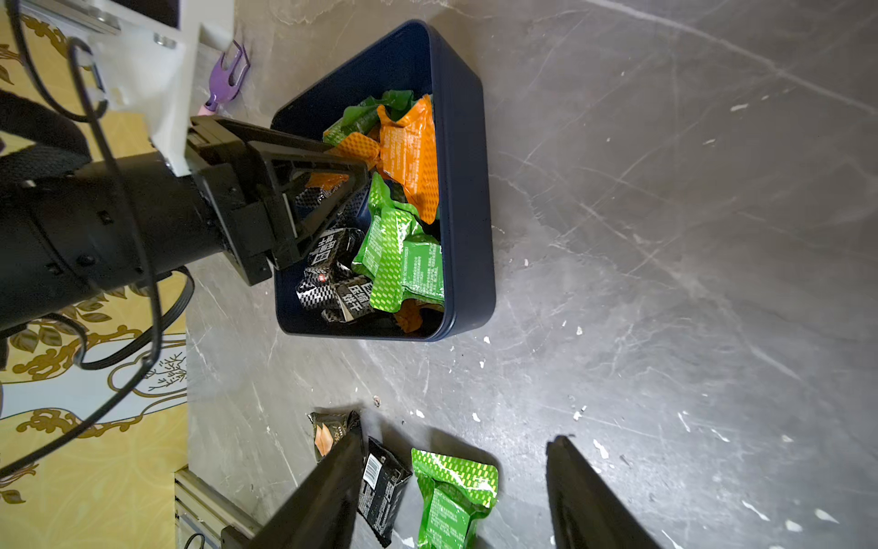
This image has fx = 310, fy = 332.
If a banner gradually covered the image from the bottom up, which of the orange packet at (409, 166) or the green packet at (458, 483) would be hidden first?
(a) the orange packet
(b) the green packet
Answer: (b) the green packet
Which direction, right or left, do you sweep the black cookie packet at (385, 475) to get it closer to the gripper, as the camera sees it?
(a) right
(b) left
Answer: (a) right
